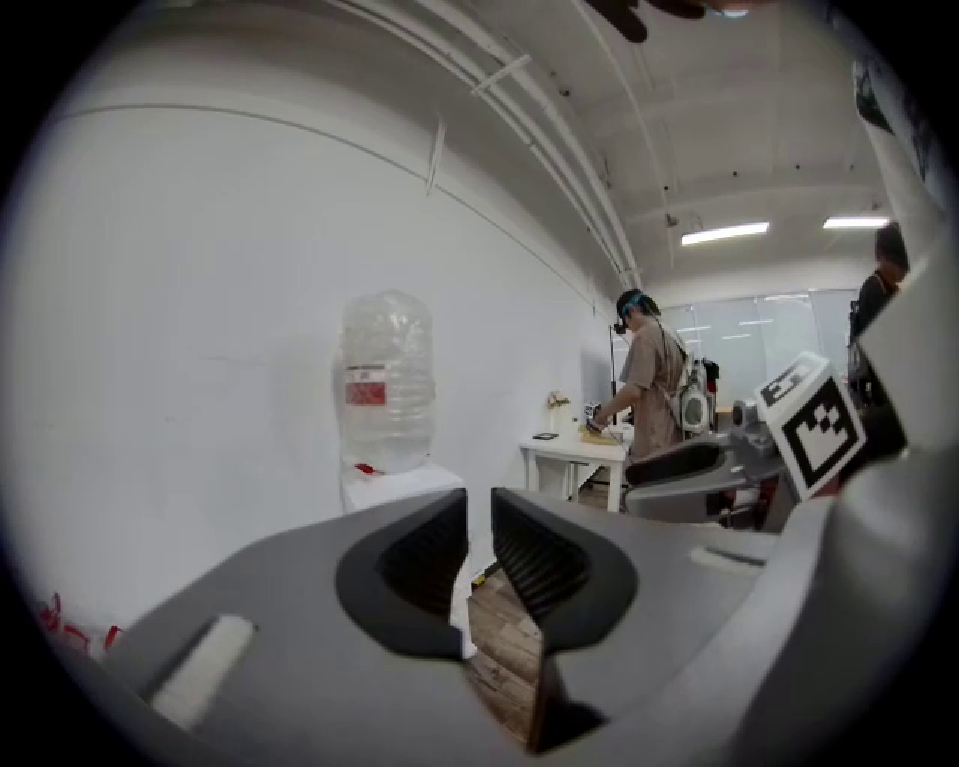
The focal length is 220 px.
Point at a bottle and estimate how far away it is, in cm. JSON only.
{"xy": [387, 328], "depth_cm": 52.1}
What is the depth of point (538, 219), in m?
1.754
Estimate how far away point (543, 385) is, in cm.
157.1
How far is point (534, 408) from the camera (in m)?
1.464
